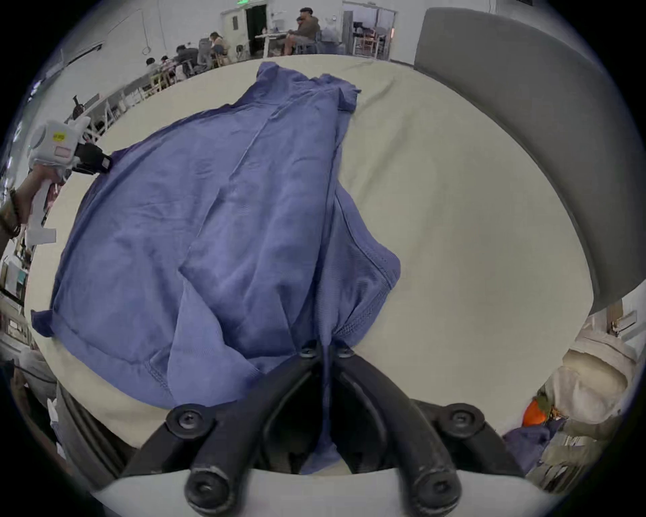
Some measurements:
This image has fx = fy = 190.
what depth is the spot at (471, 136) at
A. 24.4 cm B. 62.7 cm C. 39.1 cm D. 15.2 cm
A.

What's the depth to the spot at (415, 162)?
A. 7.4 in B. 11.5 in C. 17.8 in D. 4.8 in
A.

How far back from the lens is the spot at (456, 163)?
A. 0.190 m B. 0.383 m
A.

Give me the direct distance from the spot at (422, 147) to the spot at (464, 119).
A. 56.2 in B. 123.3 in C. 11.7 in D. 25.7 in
C.

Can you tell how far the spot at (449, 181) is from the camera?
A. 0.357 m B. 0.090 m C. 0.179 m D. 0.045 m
C.

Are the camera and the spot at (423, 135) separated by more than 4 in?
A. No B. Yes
B.

